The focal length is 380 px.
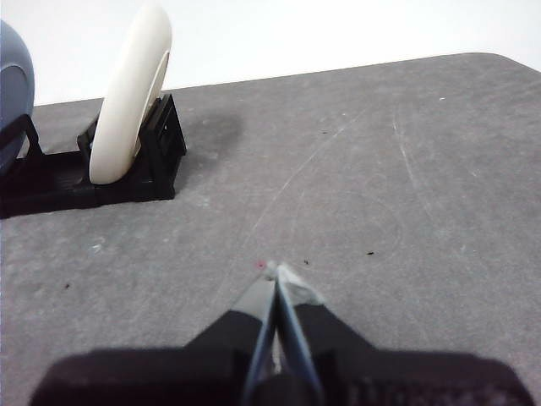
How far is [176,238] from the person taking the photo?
34.8 cm

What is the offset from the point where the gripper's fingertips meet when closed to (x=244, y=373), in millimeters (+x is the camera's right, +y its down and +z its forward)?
(-6, 5, -64)

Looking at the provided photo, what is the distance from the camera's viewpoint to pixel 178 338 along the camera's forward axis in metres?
0.256

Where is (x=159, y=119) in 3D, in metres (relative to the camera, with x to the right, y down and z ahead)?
(-0.120, -0.084, 0.390)

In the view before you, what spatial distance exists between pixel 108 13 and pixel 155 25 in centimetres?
41.2

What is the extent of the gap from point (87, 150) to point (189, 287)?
19.1 centimetres

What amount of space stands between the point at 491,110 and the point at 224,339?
20.82 inches

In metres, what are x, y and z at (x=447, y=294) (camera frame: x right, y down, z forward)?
(0.117, 0.064, 0.262)

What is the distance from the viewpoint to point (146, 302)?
0.286 metres

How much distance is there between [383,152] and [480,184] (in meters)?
0.110

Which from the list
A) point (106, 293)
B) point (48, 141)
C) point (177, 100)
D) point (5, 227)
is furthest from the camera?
point (177, 100)

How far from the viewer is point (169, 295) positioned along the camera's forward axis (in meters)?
0.290

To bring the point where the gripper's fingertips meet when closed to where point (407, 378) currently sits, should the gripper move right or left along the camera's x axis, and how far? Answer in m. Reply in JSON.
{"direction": "right", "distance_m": 0.018}

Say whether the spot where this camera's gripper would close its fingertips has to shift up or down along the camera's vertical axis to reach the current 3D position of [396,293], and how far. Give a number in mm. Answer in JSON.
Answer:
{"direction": "down", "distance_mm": 38}

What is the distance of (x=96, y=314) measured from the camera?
282 millimetres

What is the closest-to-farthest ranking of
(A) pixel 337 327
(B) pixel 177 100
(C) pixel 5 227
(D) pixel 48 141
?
1. (A) pixel 337 327
2. (C) pixel 5 227
3. (D) pixel 48 141
4. (B) pixel 177 100

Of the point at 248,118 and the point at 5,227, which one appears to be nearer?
the point at 5,227

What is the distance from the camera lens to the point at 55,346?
261 millimetres

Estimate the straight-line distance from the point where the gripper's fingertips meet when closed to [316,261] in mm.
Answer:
174

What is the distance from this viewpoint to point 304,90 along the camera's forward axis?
2.115 feet

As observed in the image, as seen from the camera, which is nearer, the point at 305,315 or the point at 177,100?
the point at 305,315

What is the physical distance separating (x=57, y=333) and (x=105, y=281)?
0.169 ft

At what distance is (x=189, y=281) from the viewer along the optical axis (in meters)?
0.300

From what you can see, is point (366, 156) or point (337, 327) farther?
point (366, 156)

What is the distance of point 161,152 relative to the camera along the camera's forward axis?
0.387m

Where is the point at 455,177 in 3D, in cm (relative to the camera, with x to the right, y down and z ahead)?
(17.6, -2.4, 37.9)

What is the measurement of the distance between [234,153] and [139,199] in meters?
0.131
